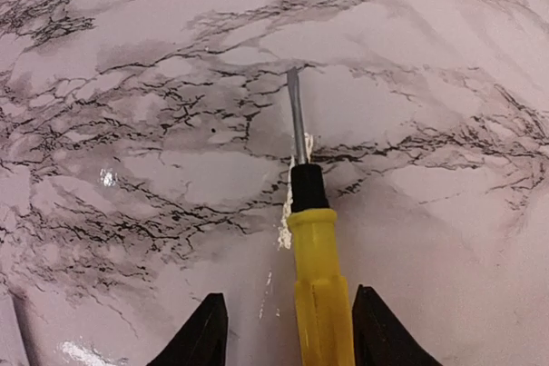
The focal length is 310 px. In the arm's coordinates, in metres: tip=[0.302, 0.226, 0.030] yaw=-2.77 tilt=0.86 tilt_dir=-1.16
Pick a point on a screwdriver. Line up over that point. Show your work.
Screwdriver: pixel (321, 294)
Spot straight below the gripper: (290, 302)
Error right in the image: about 0.011 m
Error up in the image: about 0.002 m
Image right, in the arm's axes = (cos(yaw), sin(yaw)) = (cos(-2.77), sin(-2.77)) = (-0.932, -0.363)
Image up, in the arm's axes = (-sin(yaw), cos(yaw)) = (0.363, -0.932)
Move = error right * image right + error up * image up = 0.011 * (-0.932, -0.363) + 0.002 * (0.363, -0.932) = (-0.010, -0.006) m
New position = tip + move = (0.302, 0.226) + (-0.010, -0.006) = (0.292, 0.220) m
Distance to move = sqrt((-0.010)^2 + (-0.006)^2) = 0.012 m
Lined up before the move (within 0.02 m)? 0.012 < 0.02, so yes
